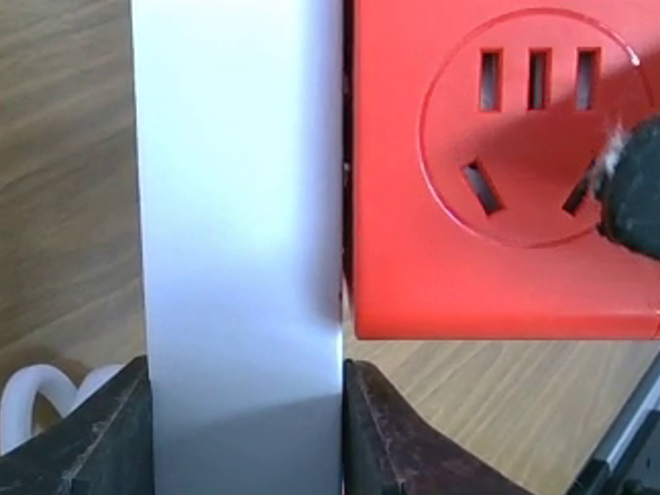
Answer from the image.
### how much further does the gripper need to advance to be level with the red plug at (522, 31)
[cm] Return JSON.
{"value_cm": 0.6}

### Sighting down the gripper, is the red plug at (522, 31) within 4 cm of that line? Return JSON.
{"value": false}

